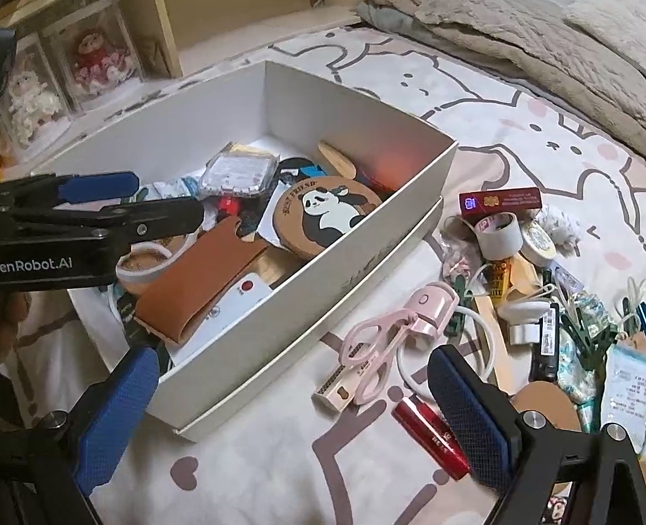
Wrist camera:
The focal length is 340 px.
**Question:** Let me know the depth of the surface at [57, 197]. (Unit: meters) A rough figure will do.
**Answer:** 0.16 meters

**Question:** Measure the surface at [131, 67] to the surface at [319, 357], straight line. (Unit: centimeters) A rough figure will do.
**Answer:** 65 centimeters

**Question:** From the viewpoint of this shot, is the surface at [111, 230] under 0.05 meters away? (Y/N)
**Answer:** N

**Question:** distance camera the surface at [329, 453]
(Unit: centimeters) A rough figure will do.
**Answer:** 22 centimeters

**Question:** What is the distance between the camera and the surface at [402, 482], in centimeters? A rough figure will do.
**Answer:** 21 centimeters

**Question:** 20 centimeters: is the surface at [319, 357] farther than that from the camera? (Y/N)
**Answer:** Y

